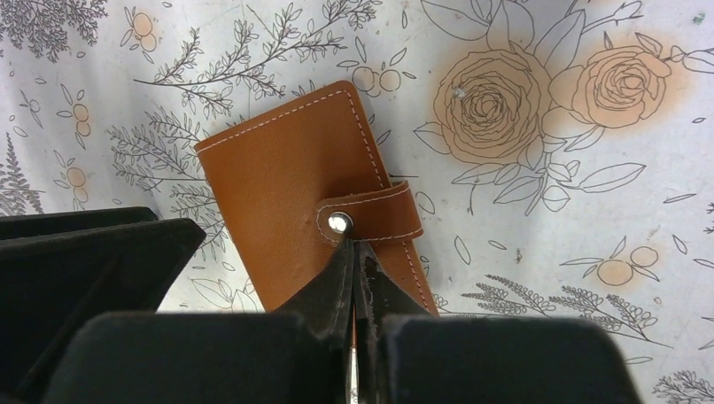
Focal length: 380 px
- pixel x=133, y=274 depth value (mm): 145
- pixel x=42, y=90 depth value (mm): 196
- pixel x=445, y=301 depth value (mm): 165
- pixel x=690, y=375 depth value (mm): 144
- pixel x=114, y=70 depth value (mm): 180
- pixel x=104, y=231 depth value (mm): 137
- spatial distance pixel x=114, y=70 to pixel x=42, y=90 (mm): 50
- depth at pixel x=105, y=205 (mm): 206
